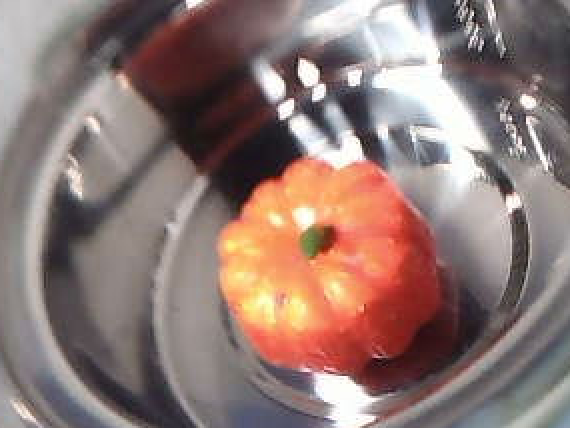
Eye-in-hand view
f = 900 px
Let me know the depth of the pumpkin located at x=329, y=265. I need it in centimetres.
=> 30.4 cm
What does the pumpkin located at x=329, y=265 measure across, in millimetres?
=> 72 mm
